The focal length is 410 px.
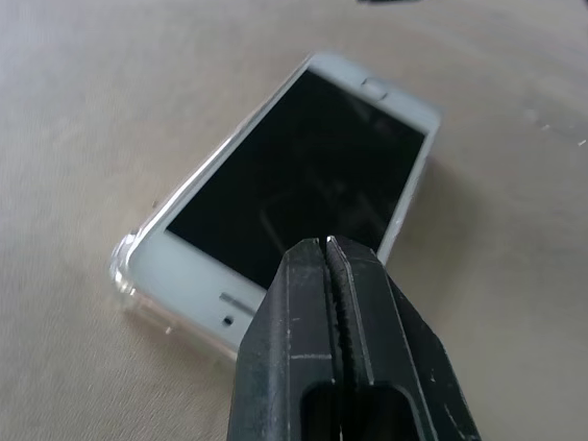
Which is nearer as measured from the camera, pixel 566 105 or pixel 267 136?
pixel 267 136

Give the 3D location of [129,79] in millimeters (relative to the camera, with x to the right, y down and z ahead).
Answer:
(-60, -52, 150)

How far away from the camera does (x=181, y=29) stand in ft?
0.588

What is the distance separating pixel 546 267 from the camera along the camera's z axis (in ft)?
0.512

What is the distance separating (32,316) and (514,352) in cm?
13.3

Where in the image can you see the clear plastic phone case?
[128, 289]

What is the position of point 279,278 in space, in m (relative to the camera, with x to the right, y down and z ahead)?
(-0.003, 0.012, 0.084)

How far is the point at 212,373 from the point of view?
3.80 inches

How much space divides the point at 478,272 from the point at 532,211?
55 mm

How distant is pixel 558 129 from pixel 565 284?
0.119 m

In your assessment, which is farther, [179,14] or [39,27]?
[179,14]

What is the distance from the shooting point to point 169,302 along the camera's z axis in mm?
97

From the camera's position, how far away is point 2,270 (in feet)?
0.314

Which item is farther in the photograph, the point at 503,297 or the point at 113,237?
the point at 503,297

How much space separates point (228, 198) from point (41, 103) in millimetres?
68

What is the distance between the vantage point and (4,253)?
98 mm

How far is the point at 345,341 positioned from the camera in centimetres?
6.1

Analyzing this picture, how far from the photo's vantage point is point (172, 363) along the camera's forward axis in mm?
95
